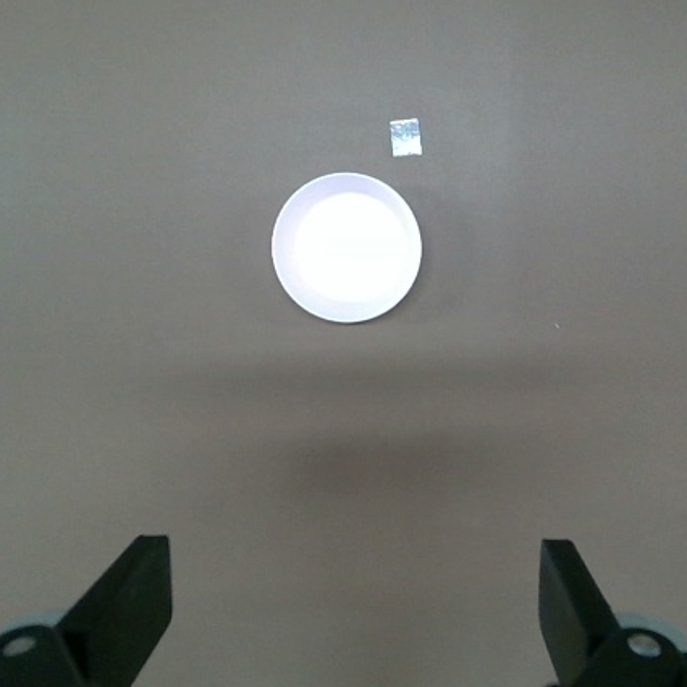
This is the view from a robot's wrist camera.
Quick one: is the white bowl at column 348, row 238 under 5.6cm wide?
Options: No | Yes
No
